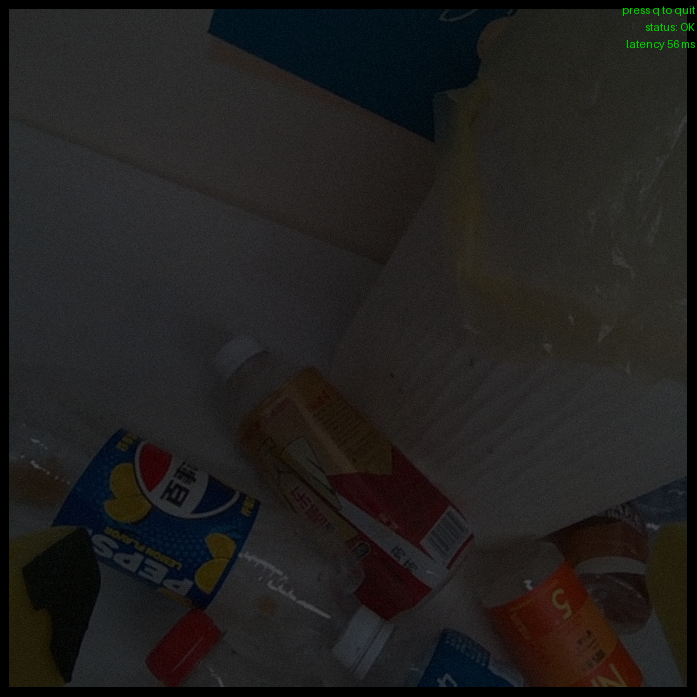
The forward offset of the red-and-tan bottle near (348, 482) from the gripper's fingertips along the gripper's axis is 0.165 metres.
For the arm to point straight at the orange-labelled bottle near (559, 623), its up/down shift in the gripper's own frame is 0.202 metres down.
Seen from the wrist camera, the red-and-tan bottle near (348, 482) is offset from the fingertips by 0.010 metres left.
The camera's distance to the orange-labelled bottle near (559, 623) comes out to 0.309 metres.
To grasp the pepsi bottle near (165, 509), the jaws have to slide left.
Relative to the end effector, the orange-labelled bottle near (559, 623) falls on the right.
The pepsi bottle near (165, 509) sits 0.242 metres from the camera.
